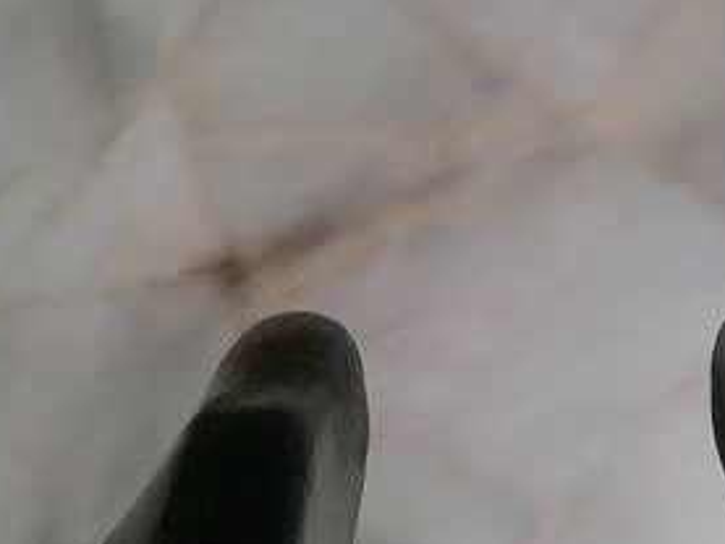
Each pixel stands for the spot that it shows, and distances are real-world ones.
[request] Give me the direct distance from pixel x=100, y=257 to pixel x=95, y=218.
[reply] Close to 2.9 centimetres.
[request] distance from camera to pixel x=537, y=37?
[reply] It's 71.9 centimetres away.
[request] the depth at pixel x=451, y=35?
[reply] Its depth is about 72.7 centimetres.
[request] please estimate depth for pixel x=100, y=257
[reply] I'd estimate 72.3 centimetres.
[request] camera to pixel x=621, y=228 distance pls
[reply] I'd say 68.1 centimetres.
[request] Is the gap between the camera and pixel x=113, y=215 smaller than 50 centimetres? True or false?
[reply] false
